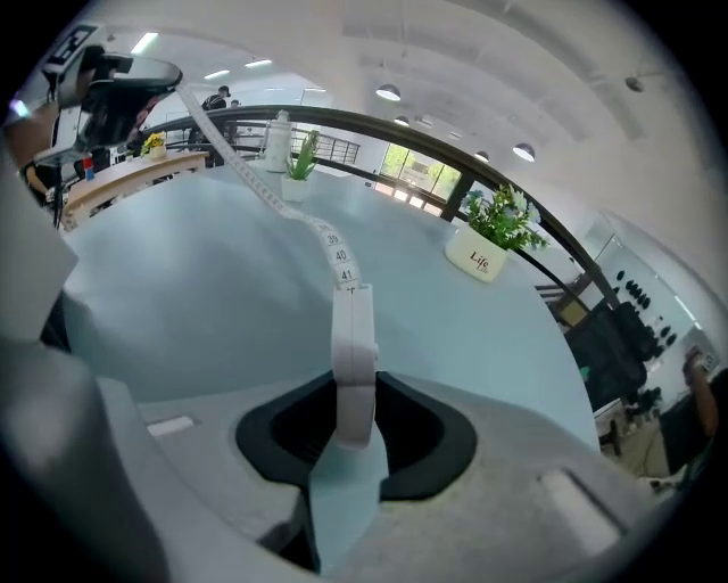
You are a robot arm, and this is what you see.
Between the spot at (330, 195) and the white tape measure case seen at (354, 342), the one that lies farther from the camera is the spot at (330, 195).
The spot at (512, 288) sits 36 centimeters from the camera.
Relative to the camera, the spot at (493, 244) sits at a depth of 27 centimeters.
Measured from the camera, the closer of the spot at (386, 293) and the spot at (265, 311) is the spot at (265, 311).
